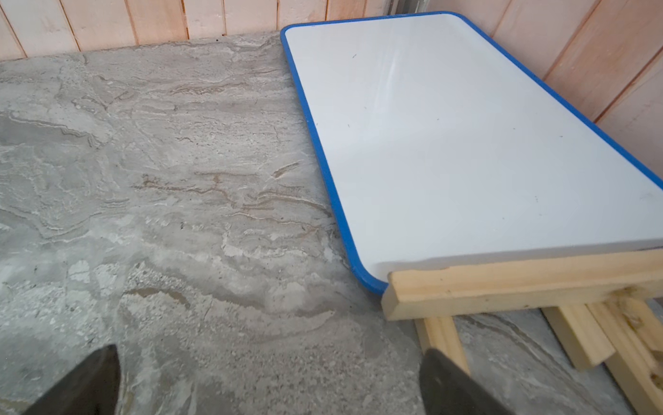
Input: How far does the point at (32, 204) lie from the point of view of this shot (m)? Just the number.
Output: 0.189
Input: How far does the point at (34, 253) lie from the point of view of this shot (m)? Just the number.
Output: 0.171
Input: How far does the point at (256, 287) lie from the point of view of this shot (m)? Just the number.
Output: 0.185
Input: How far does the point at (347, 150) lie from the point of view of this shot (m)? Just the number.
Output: 0.240
